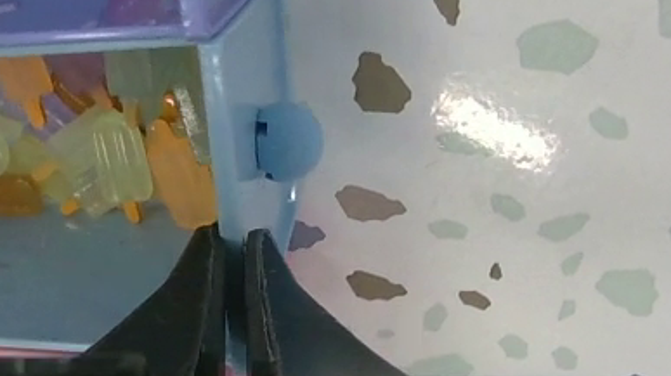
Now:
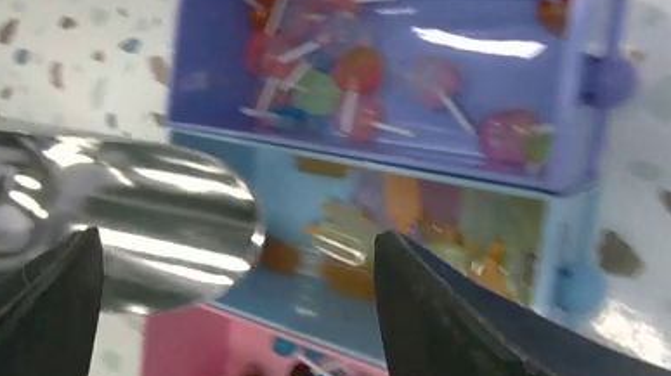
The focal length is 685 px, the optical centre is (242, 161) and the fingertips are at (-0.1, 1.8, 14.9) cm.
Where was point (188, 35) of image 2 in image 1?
out of view
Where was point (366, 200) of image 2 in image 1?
out of view
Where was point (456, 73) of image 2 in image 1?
out of view
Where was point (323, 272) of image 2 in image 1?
out of view
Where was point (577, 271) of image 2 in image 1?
[278, 120]
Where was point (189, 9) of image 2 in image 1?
out of view
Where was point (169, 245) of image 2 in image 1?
out of view
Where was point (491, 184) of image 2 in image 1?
[118, 42]
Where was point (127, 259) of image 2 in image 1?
out of view
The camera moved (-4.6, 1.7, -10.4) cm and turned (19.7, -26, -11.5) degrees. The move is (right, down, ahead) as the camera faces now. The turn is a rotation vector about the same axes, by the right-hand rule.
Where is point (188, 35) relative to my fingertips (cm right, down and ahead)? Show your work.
Match in image 1: out of view, so can't triangulate
Depth by eye ≈ 30.5 cm
Right of the camera = (x - centre x) * depth / focal length = (188 - 242) * 30.5 / 685 = -2.4 cm
Down from the camera = (y - centre y) * depth / focal length = (35 - 161) * 30.5 / 685 = -5.6 cm
From the fingertips = (right, down, depth) - fingertips = (-2.4, -5.6, 30.5) - (-0.1, 1.8, 14.9) = (-2.3, -7.4, 15.6) cm
Between the fingers? no
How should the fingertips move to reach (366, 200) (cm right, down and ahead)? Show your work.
Match in image 1: out of view, so can't triangulate
Depth by eye ≈ 31.9 cm
Right of the camera = (x - centre x) * depth / focal length = (366 - 242) * 31.9 / 685 = 5.8 cm
Down from the camera = (y - centre y) * depth / focal length = (200 - 161) * 31.9 / 685 = 1.8 cm
From the fingertips = (right, down, depth) - fingertips = (5.8, 1.8, 31.9) - (-0.1, 1.8, 14.9) = (5.9, 0.0, 17.0) cm
Between the fingers? no
